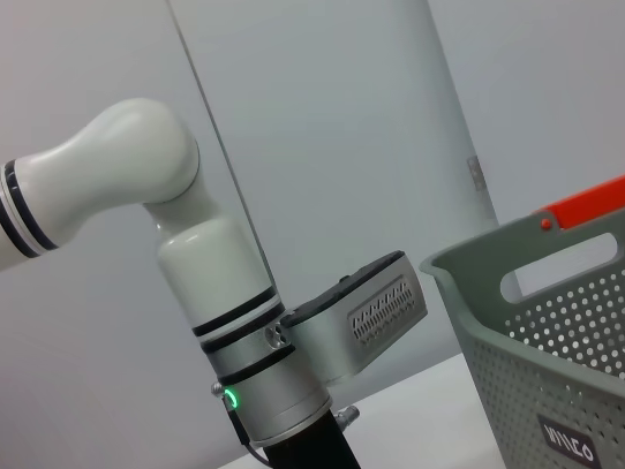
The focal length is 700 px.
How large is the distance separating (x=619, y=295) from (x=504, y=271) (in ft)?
0.353

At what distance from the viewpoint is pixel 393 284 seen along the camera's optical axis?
1.567ft

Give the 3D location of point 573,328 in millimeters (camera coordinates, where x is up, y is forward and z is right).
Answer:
(-80, 595, 221)

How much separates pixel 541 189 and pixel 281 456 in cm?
53.8

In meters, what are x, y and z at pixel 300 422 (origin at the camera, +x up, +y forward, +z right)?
(-0.118, 0.442, -0.008)

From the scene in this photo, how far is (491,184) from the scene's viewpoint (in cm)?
87.8

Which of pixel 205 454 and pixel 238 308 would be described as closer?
pixel 238 308

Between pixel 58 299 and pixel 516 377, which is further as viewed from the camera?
pixel 58 299

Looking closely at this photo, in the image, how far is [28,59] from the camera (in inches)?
29.93

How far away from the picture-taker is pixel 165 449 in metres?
0.826

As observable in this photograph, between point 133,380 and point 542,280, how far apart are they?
1.709 feet

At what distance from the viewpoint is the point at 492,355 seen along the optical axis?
1.489 ft

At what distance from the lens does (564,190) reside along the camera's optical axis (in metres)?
0.842

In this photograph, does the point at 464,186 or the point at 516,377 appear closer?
the point at 516,377

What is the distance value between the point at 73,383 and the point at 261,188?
0.307m

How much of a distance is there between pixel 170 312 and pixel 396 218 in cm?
30.0

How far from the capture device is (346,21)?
0.836m

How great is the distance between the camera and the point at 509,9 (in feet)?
2.615

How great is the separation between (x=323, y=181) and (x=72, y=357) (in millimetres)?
354

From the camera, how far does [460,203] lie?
89.5 cm

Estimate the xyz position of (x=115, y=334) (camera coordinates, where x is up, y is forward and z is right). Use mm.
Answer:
(-114, 803, -224)
